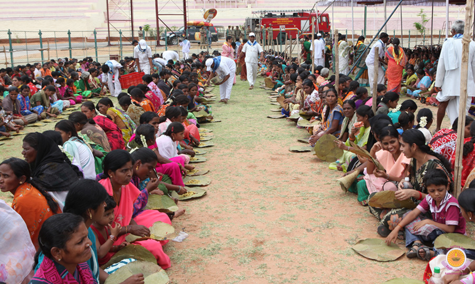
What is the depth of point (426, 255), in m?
3.207
